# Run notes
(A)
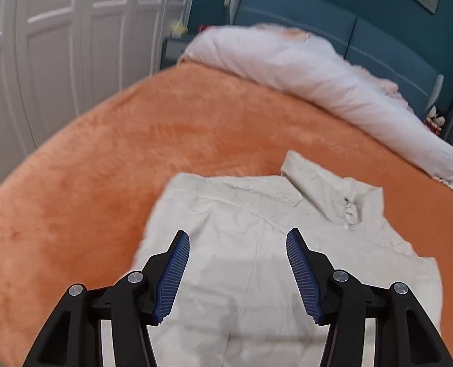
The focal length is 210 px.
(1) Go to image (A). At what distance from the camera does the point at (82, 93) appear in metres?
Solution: 0.980 m
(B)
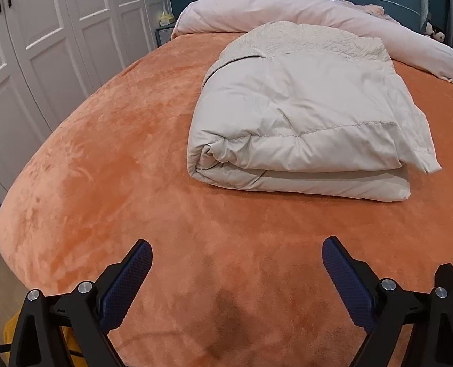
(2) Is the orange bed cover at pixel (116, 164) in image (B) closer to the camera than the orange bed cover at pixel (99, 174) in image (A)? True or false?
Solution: True
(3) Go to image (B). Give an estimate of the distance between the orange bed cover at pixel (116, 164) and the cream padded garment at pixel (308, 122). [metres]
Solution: 0.254 m
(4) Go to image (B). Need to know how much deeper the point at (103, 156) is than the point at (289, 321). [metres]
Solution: 0.156 m
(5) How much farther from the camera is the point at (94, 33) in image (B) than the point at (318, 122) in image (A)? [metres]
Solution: 0.216 m
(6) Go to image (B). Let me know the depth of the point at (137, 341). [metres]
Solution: 0.136 m
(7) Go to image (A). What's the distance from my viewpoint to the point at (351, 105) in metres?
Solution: 0.722 m
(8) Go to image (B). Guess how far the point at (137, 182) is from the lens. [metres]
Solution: 0.253 m
